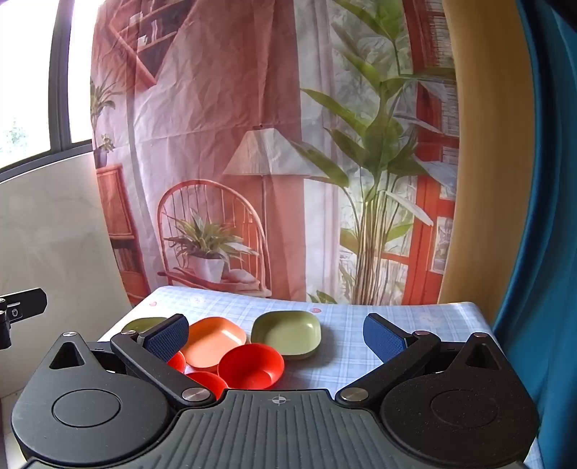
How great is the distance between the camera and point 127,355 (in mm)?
71

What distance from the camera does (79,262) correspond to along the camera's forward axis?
3.406ft

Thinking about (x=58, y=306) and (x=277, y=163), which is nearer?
(x=277, y=163)

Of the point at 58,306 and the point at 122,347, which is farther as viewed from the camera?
the point at 58,306

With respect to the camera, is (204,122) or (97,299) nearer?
(204,122)

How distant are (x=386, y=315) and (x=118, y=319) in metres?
1.300

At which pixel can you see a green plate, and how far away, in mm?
(287, 334), 586 mm

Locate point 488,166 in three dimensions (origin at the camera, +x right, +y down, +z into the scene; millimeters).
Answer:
(528, -213, 493)

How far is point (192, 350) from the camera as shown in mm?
546

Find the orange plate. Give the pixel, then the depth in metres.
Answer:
(213,341), 0.572 metres

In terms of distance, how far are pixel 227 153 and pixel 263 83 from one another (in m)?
0.215

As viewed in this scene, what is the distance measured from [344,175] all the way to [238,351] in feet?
1.526

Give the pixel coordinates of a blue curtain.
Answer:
(548,217)

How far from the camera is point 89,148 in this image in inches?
39.31

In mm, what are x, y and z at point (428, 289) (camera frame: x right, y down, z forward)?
(411, 102, 644)

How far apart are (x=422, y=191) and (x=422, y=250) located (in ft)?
0.498

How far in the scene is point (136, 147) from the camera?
0.785m

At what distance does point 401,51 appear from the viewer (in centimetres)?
44.7

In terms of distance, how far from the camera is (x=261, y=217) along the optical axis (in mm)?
744

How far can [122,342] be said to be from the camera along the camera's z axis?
0.078 metres
